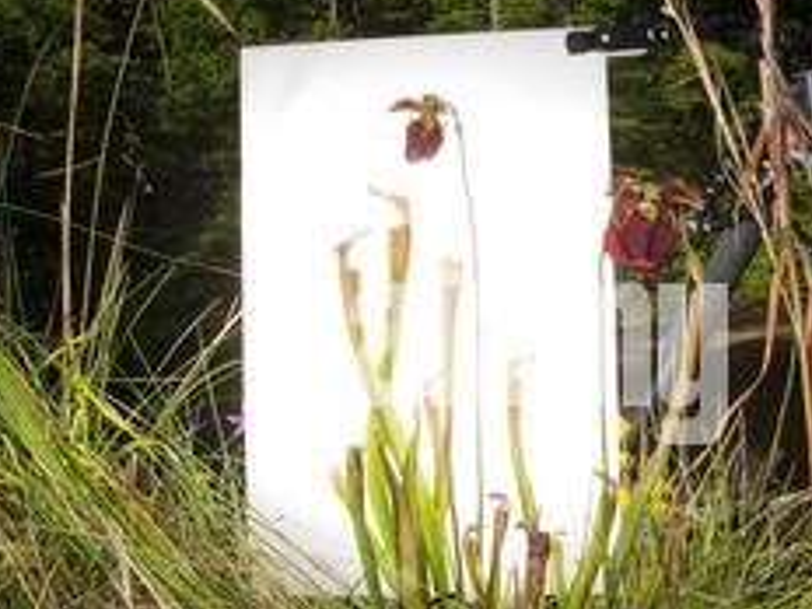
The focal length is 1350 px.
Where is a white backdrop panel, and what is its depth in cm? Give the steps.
Pixel: (523, 264)
Endpoints: (355, 579), (432, 40)
Span in the image = √((432 − 355)² + (579 − 40)²) = 544 px
Actual span ≈ 38.0 cm
Depth = focal length × actual span / span in the image = 1350 × 38.0 / 544 = 94.3 cm
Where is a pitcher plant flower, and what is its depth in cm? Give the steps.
Pixel: (645, 218)
Endpoints: (617, 260), (677, 180)
Span in the image = √((677 − 617)² + (260 − 180)²) = 100 px
Actual span ≈ 6.8 cm
Depth = focal length × actual span / span in the image = 1350 × 6.8 / 100 = 91.8 cm
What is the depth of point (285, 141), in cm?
94.5
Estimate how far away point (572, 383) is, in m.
0.940
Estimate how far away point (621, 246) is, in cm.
92.7
